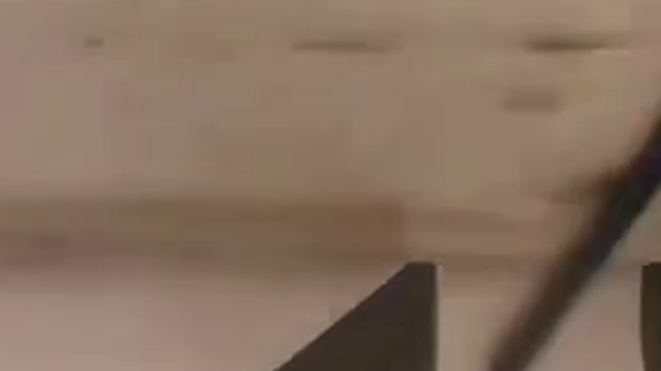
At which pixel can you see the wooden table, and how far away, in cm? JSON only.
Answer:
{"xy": [81, 19], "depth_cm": 10.1}

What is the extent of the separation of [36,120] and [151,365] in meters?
0.04

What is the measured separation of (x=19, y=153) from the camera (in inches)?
4.26

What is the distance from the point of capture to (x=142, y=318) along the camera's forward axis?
0.12 meters

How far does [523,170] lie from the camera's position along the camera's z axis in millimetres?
118

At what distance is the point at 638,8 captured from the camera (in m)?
0.11

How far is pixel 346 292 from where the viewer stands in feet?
0.41

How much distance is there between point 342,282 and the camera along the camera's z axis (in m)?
0.12

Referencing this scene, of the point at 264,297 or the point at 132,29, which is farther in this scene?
the point at 264,297

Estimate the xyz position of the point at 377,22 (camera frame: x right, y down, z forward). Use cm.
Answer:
(0.7, -2.2, 10.5)

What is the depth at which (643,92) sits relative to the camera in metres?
0.11

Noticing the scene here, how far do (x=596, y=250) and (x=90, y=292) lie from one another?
3.14 inches

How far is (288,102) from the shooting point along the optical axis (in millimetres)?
109

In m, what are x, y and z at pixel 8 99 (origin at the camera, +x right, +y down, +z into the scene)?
(-0.040, -0.011, 0.105)

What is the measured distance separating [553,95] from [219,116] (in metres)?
0.05

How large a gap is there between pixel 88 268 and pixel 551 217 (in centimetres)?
7.0

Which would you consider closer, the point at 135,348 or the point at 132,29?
the point at 132,29
